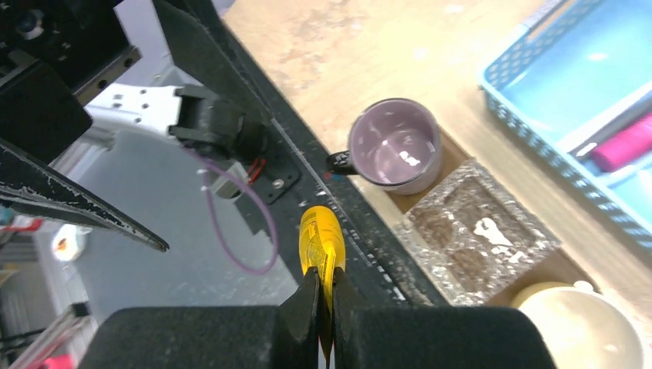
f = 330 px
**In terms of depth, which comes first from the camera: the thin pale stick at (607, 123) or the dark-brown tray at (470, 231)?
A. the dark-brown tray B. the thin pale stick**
A. the dark-brown tray

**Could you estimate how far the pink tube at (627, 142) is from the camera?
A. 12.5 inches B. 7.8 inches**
A. 12.5 inches

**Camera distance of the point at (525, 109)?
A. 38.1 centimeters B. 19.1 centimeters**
A. 38.1 centimeters

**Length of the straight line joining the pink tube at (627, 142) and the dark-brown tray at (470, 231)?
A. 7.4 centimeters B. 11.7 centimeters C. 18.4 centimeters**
C. 18.4 centimeters

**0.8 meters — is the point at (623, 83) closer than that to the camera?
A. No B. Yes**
B. Yes

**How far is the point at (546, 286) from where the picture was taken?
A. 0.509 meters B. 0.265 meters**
B. 0.265 meters

